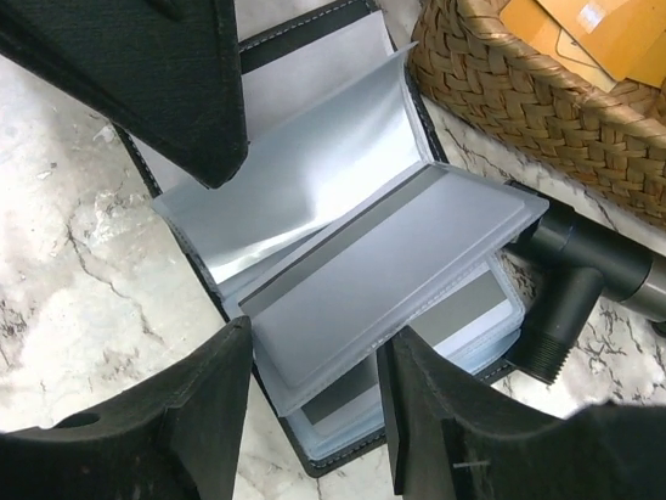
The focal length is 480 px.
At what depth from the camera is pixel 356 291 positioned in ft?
0.471

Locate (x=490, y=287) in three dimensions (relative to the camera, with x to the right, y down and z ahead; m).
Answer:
(0.059, 0.014, 0.176)

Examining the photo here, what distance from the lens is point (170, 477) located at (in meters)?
0.075

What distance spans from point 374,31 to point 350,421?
5.85 inches

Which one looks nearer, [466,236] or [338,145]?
[466,236]

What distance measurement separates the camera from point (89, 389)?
0.178 metres

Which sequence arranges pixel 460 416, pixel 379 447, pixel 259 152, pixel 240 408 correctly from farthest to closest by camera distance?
1. pixel 379 447
2. pixel 259 152
3. pixel 240 408
4. pixel 460 416

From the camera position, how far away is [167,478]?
0.241ft

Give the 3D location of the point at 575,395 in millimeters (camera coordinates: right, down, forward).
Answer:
(103, 62, 198)

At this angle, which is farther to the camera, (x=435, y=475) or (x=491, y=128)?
(x=491, y=128)

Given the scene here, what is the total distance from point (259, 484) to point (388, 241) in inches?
4.40

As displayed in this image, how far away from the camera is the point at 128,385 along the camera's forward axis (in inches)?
7.08

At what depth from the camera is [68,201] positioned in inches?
6.90

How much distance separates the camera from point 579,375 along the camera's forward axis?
0.648 feet

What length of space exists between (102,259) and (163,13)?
114 millimetres

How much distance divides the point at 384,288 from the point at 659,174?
96mm

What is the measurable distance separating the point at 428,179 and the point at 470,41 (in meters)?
0.048

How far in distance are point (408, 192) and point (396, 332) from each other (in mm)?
59

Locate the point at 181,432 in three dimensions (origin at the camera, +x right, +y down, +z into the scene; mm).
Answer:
(-26, 31, 80)

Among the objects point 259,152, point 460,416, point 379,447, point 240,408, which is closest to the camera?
point 460,416

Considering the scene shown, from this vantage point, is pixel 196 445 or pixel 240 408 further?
pixel 240 408

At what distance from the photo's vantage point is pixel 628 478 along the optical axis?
3.0 cm

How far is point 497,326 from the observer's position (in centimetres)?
17.7
